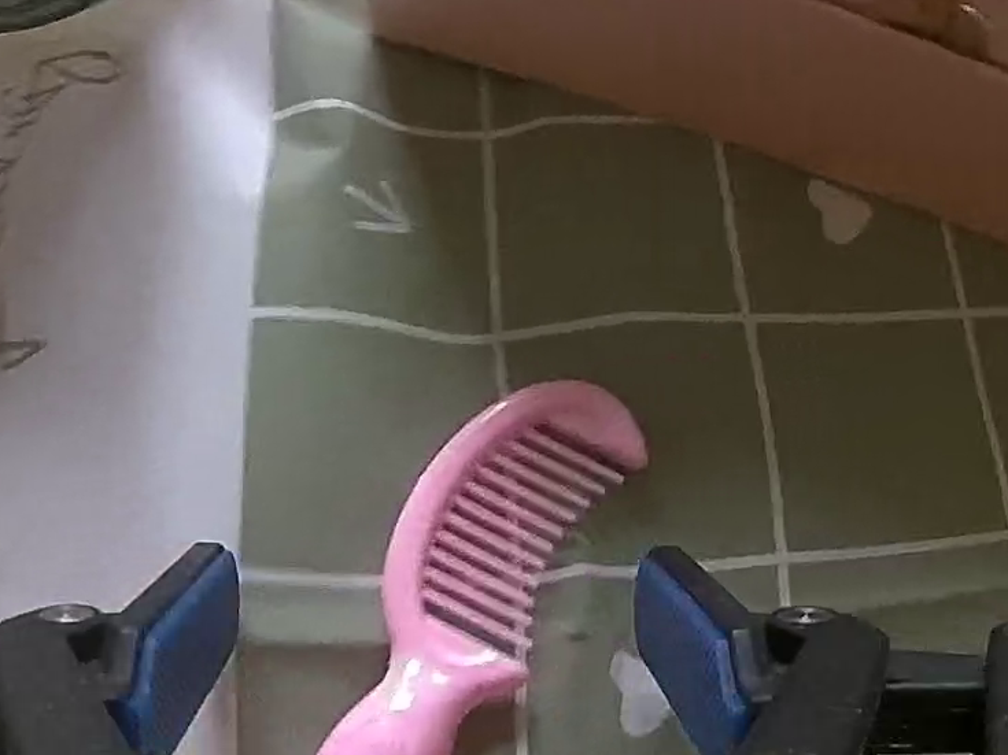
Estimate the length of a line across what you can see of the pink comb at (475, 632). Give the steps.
Real size ≈ 2.9 cm
Edges: (381, 582), (527, 660)
Apparent size = √((527 − 381)² + (660 − 582)²) = 166 px
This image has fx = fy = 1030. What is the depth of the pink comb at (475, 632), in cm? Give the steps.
Depth = focal length × real size ÷ apparent size = 1030 × 2.9 ÷ 166 = 18.0 cm
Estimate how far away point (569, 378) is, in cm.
19.2
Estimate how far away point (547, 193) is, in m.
0.206
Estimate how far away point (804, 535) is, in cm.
17.8
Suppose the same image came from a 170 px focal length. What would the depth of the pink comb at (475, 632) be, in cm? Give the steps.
Depth = focal length × real size ÷ apparent size = 170 × 2.9 ÷ 166 = 3.0 cm
